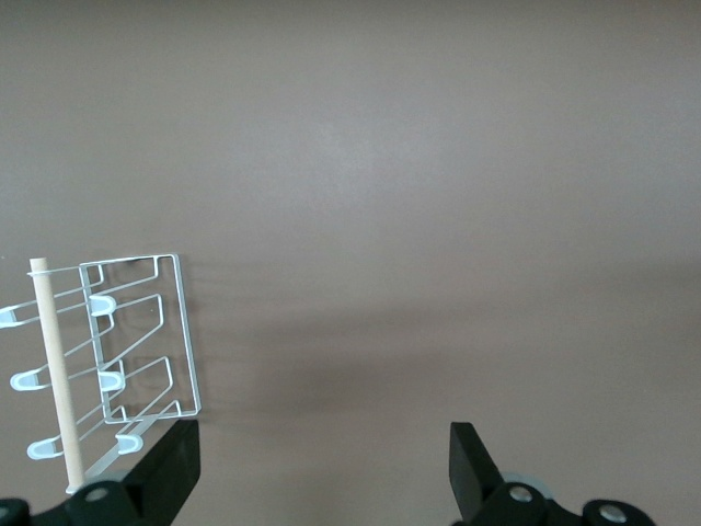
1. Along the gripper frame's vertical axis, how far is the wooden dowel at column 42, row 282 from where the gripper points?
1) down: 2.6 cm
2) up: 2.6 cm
2
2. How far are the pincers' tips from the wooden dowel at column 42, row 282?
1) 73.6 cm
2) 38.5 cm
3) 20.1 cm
2
